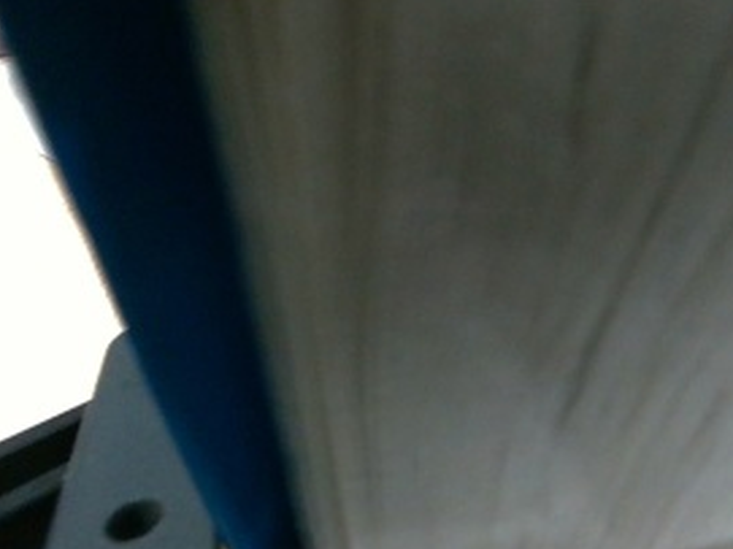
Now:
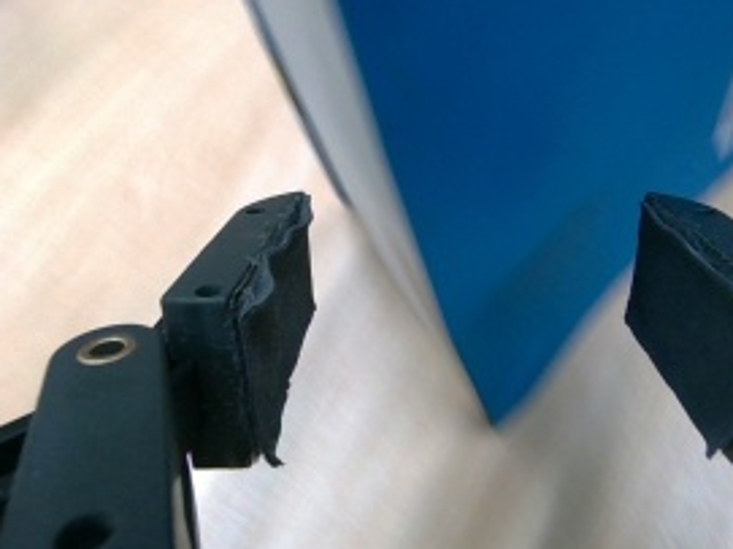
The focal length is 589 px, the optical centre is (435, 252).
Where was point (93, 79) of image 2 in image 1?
out of view
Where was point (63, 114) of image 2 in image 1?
out of view
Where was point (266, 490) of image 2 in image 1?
out of view
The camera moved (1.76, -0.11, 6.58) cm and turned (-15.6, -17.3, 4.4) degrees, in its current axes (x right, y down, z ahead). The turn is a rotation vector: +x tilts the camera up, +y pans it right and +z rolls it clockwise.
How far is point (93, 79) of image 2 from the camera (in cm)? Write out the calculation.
In image 1: out of view, so can't triangulate
Depth by eye ≈ 23.2 cm
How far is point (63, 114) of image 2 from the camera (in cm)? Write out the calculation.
In image 1: out of view, so can't triangulate
Depth by eye ≈ 22.2 cm
